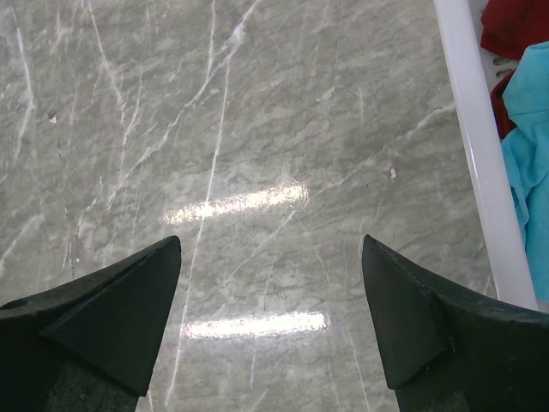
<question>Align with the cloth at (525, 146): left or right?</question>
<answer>right</answer>
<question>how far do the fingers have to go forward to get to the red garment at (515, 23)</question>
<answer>about 15.1 centimetres</answer>
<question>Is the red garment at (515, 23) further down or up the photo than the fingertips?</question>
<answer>up</answer>
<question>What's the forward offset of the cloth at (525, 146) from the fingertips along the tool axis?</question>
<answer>about 7.5 centimetres</answer>
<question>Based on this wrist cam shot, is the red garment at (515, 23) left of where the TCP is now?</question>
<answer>nope</answer>
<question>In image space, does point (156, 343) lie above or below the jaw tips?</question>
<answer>below</answer>
